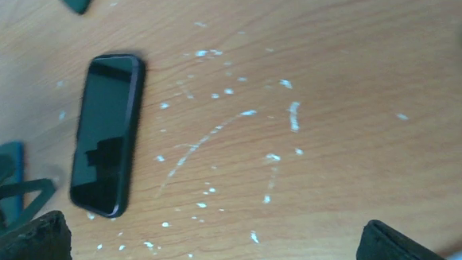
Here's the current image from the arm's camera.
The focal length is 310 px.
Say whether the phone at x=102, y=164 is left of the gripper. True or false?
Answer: True.
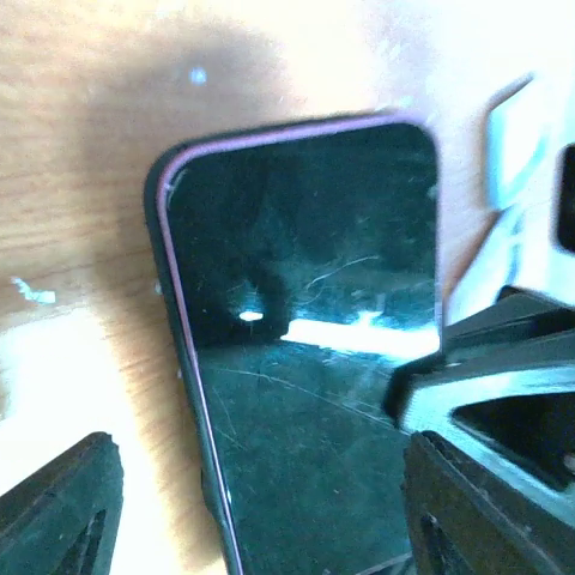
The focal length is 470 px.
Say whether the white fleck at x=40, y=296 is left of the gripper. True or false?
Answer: True.
